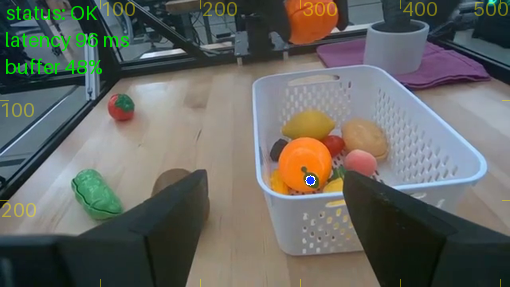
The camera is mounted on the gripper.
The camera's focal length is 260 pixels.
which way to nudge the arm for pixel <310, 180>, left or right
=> right
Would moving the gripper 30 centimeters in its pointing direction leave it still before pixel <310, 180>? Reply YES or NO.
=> NO
